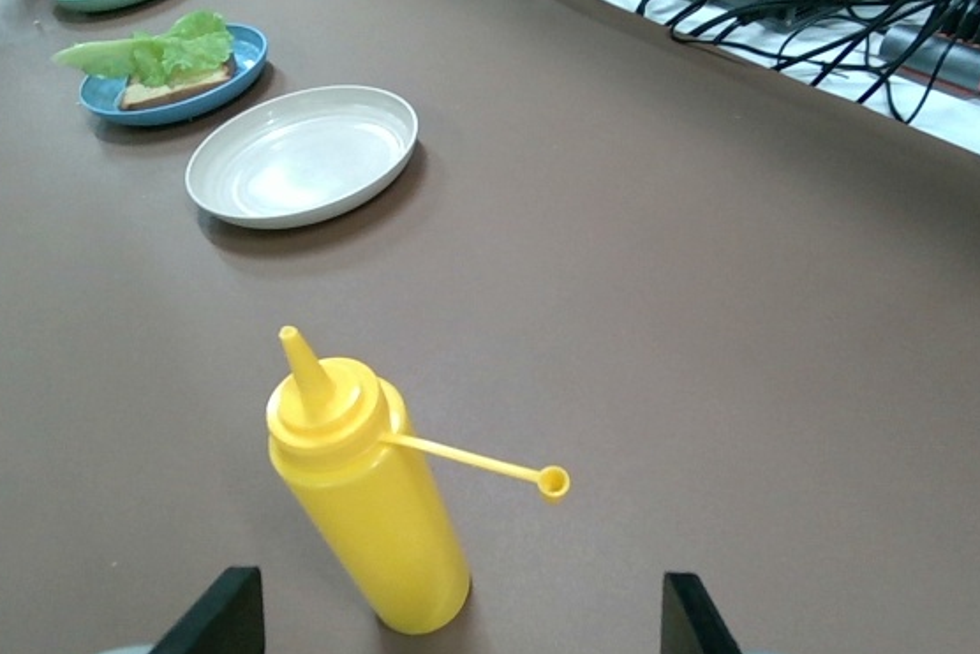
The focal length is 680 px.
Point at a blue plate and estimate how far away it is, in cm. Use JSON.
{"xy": [99, 94], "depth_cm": 69.8}
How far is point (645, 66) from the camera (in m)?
0.652
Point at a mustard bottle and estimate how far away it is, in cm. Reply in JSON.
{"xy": [346, 450], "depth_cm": 21.2}
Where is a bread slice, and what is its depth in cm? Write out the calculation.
Pixel: (140, 97)
Endpoints: (121, 100), (235, 72)
Size in the image = sqrt((235 - 121)^2 + (100 - 72)^2) = 117 px
True size ≈ 11.7 cm
Depth = focal length * true size / size in the image = 680 * 11.7 / 117 = 68.0 cm
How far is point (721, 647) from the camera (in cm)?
11.6
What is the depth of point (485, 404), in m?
0.399
